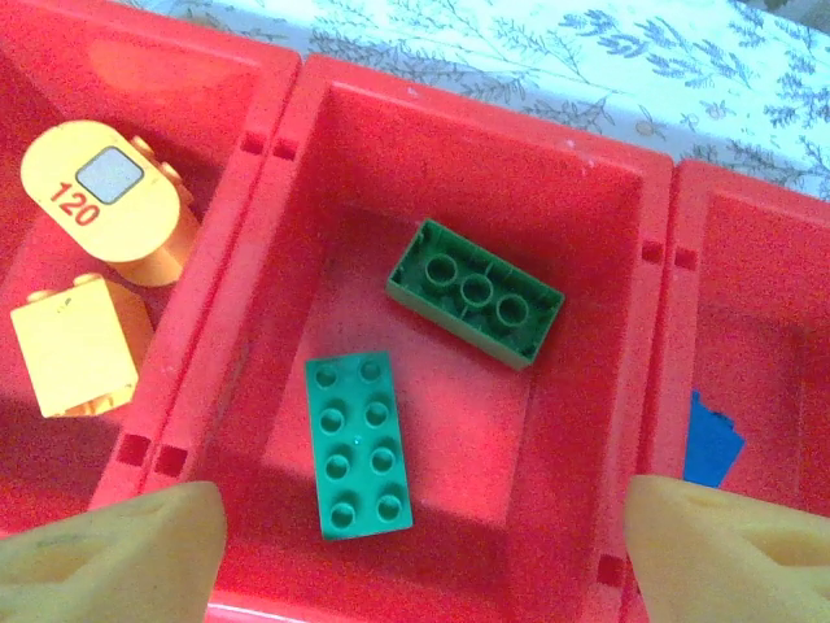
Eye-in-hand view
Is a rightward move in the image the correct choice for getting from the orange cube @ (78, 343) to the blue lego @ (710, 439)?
yes
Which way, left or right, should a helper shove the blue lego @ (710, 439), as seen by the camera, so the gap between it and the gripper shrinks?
left
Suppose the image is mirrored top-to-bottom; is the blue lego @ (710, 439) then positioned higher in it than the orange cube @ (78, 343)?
yes
